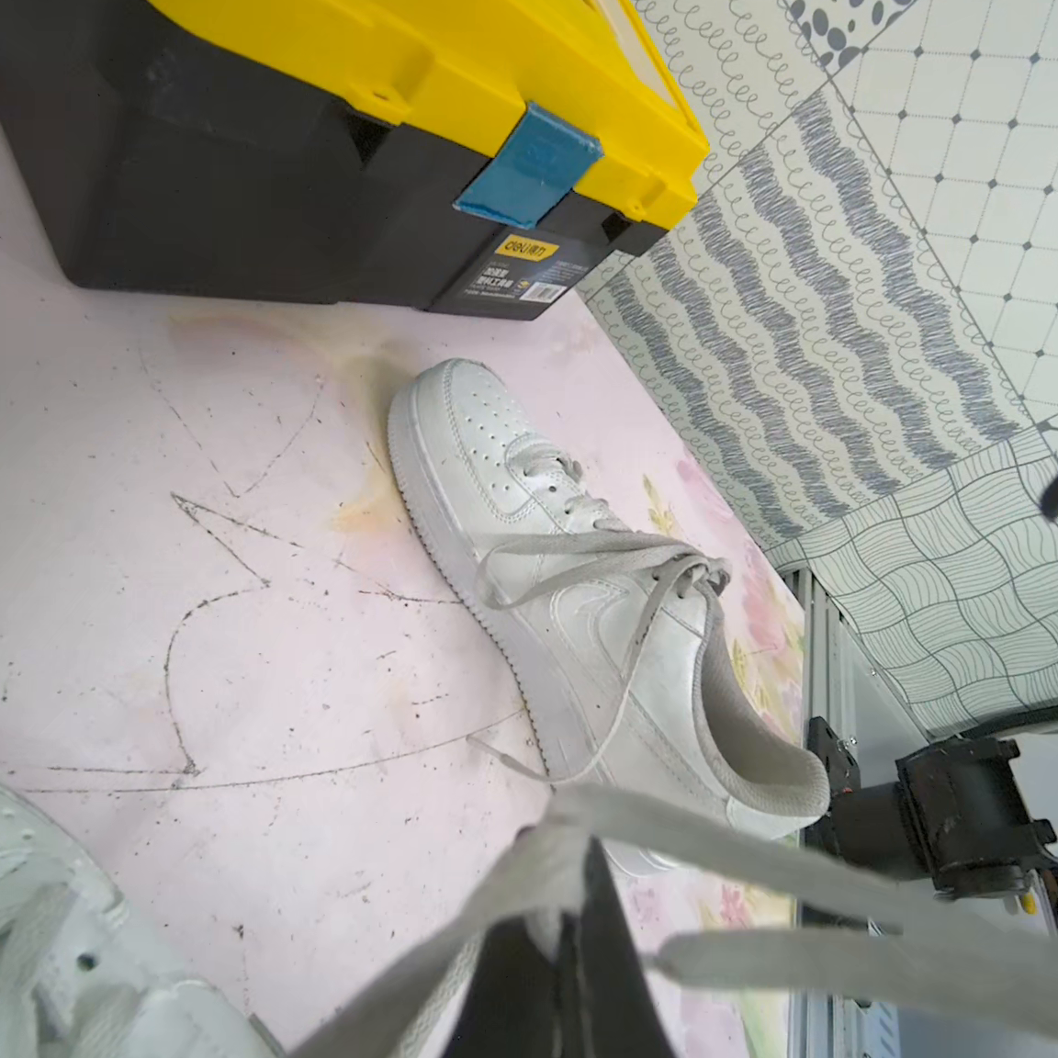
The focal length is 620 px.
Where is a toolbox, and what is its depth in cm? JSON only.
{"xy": [402, 140], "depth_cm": 24.2}
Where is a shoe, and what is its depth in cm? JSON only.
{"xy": [592, 599], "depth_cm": 29.3}
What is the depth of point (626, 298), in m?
0.677
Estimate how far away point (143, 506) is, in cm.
23.8
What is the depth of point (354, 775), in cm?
25.2
